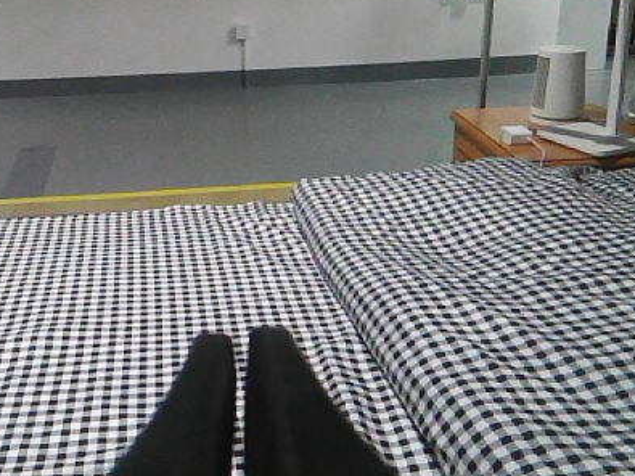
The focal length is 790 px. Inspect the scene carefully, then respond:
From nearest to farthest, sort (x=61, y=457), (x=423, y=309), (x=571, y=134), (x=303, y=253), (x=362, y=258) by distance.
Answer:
(x=61, y=457)
(x=423, y=309)
(x=362, y=258)
(x=303, y=253)
(x=571, y=134)

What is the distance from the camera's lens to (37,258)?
4.193 feet

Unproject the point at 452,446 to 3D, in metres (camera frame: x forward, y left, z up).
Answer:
(0.797, -0.127, -0.198)

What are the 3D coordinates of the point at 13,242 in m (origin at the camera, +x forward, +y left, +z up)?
(1.337, 0.524, -0.008)

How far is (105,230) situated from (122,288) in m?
0.245

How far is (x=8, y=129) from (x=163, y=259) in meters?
2.814

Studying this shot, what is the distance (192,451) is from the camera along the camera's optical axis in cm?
8.4

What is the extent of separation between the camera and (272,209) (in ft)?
4.830

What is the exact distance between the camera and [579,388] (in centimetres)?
82.9

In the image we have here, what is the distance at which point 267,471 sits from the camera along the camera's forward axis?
0.102m

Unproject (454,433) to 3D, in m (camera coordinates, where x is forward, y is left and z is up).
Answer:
(0.804, -0.130, -0.188)

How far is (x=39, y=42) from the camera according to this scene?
4.216 meters

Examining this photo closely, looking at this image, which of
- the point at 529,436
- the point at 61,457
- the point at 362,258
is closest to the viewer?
the point at 529,436

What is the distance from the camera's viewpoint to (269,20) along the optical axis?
4432mm

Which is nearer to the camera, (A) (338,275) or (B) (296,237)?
(A) (338,275)

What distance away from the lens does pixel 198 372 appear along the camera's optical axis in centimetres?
10.3

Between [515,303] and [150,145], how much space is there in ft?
8.890

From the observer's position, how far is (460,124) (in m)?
2.111

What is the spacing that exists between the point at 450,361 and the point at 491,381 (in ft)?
0.176

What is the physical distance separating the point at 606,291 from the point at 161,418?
98.7 cm

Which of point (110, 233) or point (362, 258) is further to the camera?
point (110, 233)

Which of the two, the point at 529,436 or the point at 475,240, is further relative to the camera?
the point at 475,240

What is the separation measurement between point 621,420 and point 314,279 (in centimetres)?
51.7
